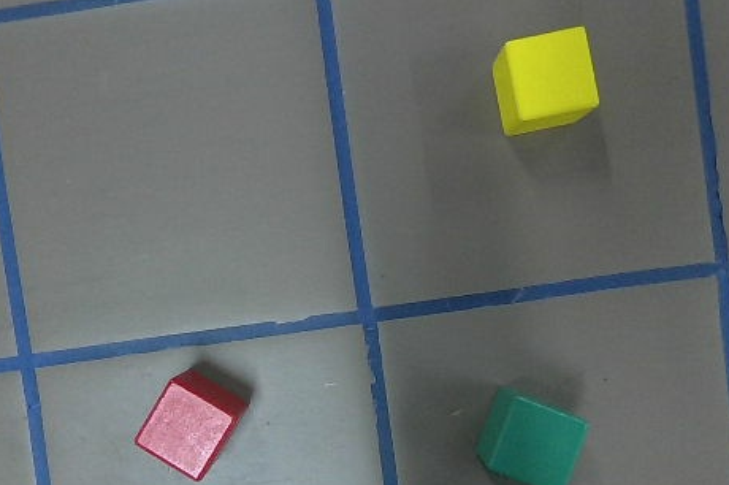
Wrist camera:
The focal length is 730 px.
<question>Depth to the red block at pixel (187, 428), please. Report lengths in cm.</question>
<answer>46.0 cm</answer>
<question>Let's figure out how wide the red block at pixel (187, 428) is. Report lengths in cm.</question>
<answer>4.9 cm</answer>
